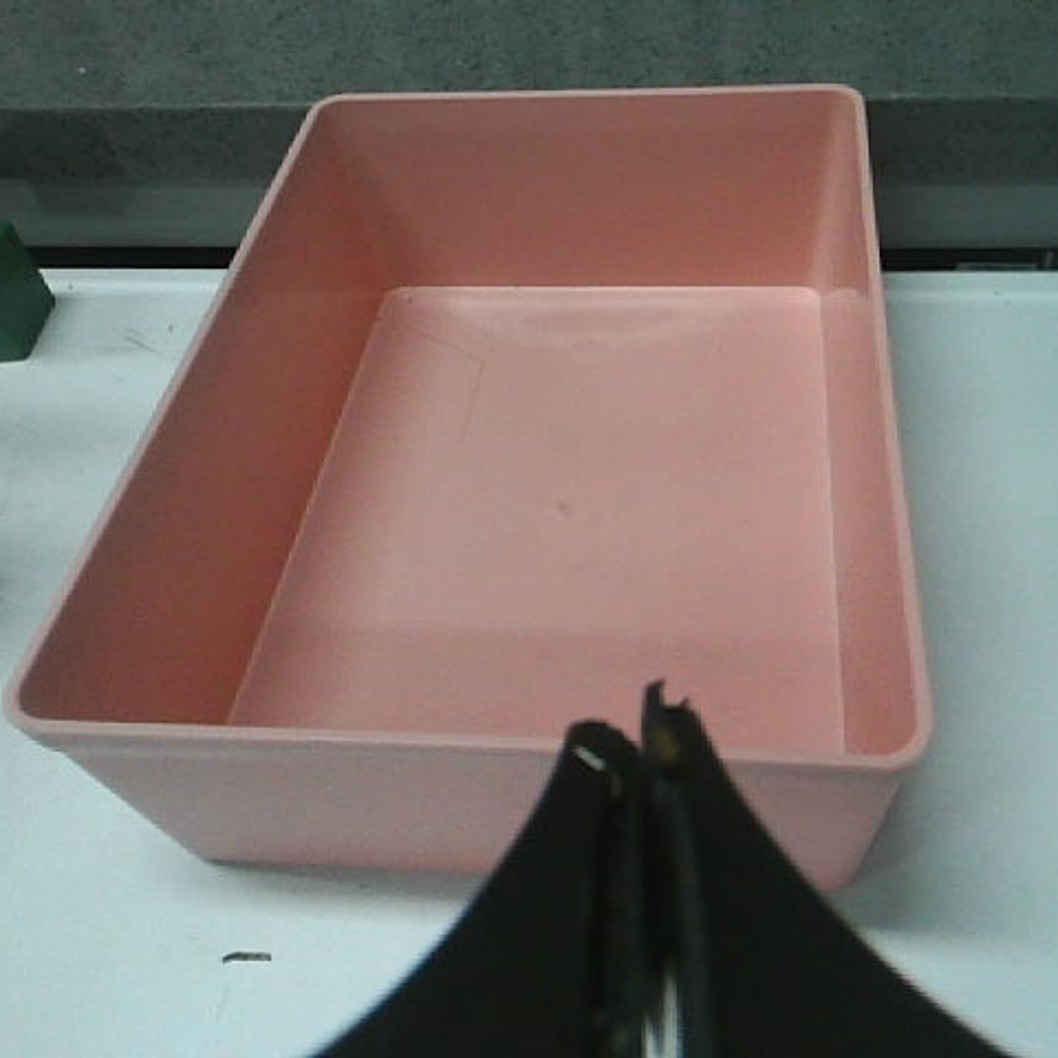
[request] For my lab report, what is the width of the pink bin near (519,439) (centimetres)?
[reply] 23.4 cm
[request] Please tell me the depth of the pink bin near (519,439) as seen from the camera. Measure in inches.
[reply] 18.6 in
